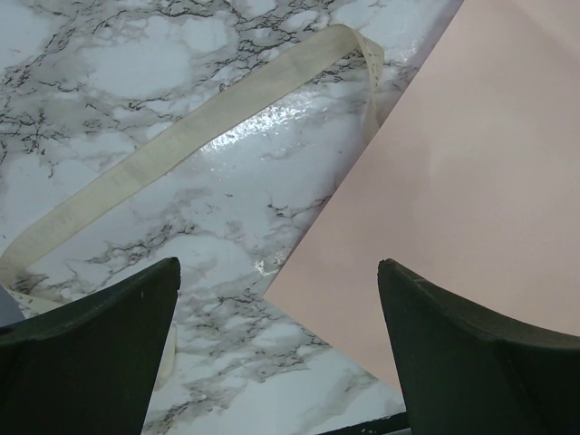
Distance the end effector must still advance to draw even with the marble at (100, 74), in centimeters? 16.8 cm
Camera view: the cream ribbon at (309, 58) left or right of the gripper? Right
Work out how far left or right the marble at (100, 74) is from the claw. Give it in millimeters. 135 mm to the left
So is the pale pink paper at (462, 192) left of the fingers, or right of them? Right
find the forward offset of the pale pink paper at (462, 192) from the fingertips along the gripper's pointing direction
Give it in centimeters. 10.6 cm
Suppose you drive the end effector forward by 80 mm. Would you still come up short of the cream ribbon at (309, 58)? Yes
